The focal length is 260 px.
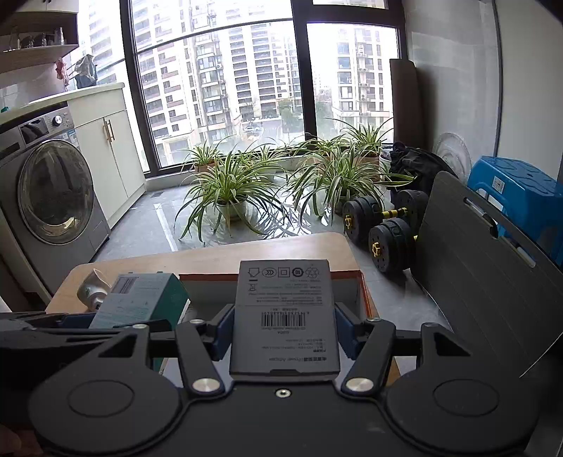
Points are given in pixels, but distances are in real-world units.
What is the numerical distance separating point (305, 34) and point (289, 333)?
1.853 meters

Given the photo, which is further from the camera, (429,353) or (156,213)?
(156,213)

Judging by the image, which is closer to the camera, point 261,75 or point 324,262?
point 324,262

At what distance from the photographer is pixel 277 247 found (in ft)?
1.420

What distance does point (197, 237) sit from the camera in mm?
1201

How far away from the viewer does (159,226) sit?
1.388 m

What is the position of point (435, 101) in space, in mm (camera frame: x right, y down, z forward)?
(894, -855, 1179)

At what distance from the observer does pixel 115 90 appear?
4.259 feet

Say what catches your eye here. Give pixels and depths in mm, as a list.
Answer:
- orange-rimmed tray [364,292]: 268 mm

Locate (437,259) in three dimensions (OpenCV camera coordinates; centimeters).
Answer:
(47.2, 3.8, 70.7)

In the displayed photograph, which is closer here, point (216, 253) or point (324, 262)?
point (324, 262)

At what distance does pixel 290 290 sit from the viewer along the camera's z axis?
14.2 cm

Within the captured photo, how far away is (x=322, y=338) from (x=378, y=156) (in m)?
1.451

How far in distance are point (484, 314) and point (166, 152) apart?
210.5cm

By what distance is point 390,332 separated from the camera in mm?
82

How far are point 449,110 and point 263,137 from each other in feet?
4.094

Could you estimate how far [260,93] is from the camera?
1.571 meters

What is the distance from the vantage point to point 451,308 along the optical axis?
2.070ft
